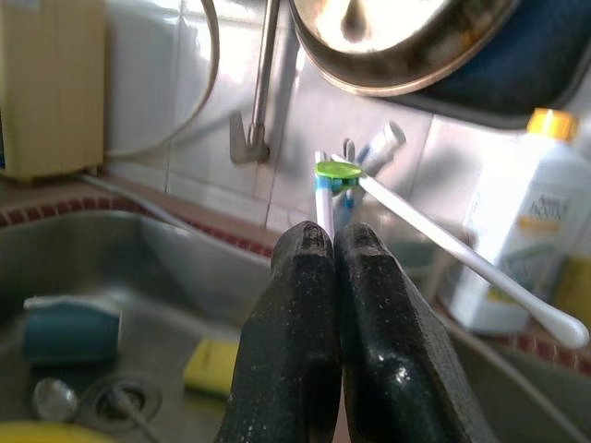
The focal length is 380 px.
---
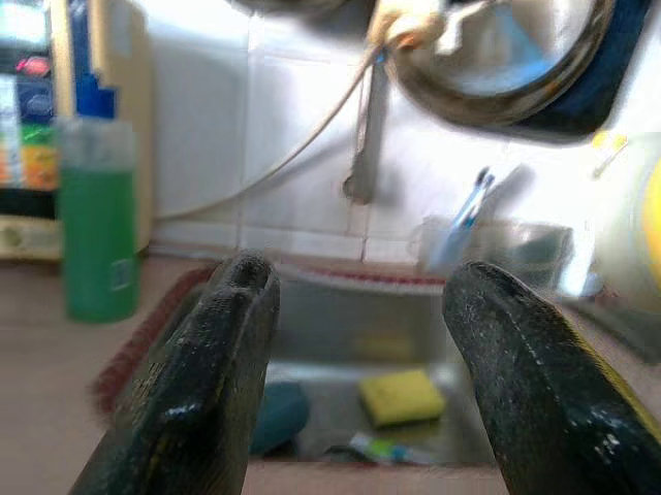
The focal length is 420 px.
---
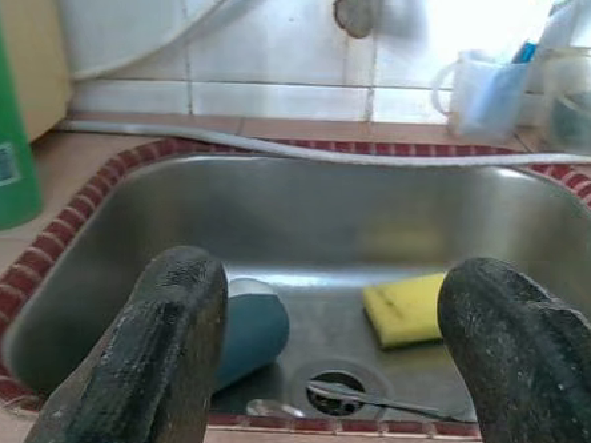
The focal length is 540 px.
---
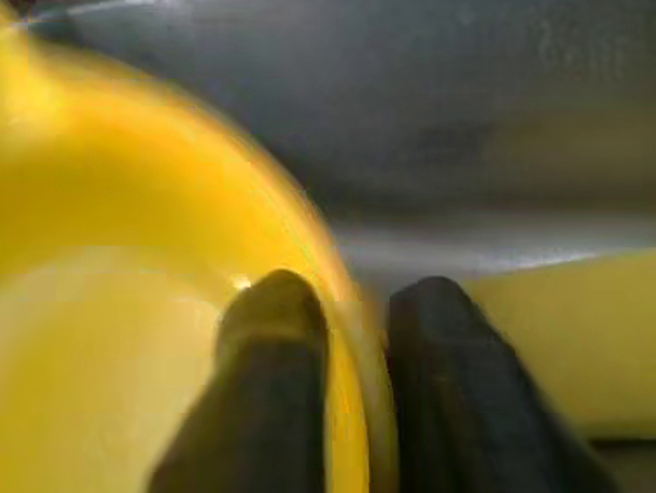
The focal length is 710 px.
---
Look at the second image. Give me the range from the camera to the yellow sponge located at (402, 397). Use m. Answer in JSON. {"estimate_m": 0.527}
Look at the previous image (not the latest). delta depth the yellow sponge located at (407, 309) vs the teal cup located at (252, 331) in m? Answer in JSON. {"estimate_m": 0.078}
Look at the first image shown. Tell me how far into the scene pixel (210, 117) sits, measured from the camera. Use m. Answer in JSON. {"estimate_m": 0.551}
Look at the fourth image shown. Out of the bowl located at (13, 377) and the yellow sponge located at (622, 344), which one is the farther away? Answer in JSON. {"estimate": "yellow sponge"}
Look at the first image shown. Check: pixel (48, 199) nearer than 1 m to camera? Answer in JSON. {"estimate": true}
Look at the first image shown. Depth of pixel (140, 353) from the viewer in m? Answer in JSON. {"estimate_m": 0.479}
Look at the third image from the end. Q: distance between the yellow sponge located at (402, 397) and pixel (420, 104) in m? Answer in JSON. {"estimate_m": 0.386}
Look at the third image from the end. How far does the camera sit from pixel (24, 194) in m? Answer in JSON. {"estimate_m": 0.398}
